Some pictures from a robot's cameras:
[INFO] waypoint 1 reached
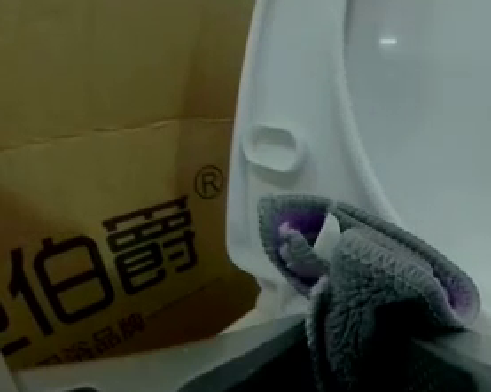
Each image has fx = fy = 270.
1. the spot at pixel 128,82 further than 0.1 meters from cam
Yes.
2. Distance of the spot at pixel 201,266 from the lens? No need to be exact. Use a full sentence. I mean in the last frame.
The range from the camera to the spot at pixel 201,266 is 0.29 meters.
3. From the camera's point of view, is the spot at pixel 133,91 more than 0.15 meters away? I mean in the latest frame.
Yes.
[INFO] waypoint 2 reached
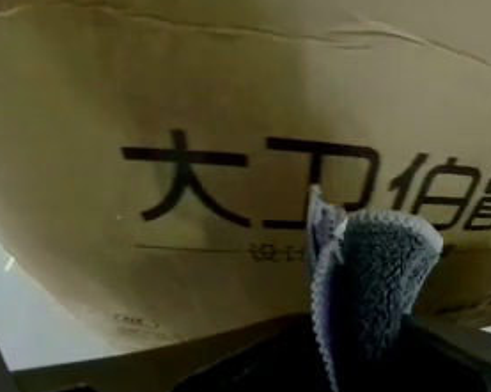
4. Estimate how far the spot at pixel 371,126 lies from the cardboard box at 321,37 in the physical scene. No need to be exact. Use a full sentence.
Between the cardboard box at 321,37 and the spot at pixel 371,126, the distance is 0.06 meters.
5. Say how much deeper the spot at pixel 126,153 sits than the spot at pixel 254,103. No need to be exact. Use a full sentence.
The additional distance from the camera to the spot at pixel 126,153, beyond the spot at pixel 254,103, is 0.03 meters.
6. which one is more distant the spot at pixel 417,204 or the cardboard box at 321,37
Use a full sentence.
Of the spot at pixel 417,204 and the cardboard box at 321,37, the more distant from the viewpoint is the spot at pixel 417,204.
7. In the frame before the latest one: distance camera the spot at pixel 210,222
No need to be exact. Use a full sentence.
The camera sees the spot at pixel 210,222 at a depth of 0.29 meters.
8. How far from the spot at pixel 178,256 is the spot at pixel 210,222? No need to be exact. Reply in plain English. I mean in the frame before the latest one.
Straight-line distance, the spot at pixel 210,222 to the spot at pixel 178,256: 0.04 meters.
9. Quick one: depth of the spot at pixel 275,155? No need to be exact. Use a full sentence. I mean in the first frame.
Along the camera's viewing axis, the spot at pixel 275,155 is 0.14 meters out.
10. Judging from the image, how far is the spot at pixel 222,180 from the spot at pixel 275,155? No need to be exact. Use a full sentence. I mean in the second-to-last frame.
The spot at pixel 222,180 and the spot at pixel 275,155 are 0.14 meters apart.
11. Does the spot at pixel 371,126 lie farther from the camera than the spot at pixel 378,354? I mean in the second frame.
Yes.
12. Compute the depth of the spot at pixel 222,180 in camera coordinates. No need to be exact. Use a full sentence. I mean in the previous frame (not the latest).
The z-distance from the camera to the spot at pixel 222,180 is 0.28 meters.
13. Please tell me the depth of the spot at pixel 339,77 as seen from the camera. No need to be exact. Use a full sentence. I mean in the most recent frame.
The distance from the camera to the spot at pixel 339,77 is 0.12 meters.
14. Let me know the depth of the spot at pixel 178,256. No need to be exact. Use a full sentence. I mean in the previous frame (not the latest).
Measured from the camera, the spot at pixel 178,256 is 0.27 meters away.
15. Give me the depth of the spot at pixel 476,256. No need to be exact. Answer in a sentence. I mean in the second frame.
The camera's distance to the spot at pixel 476,256 comes out to 0.19 meters.
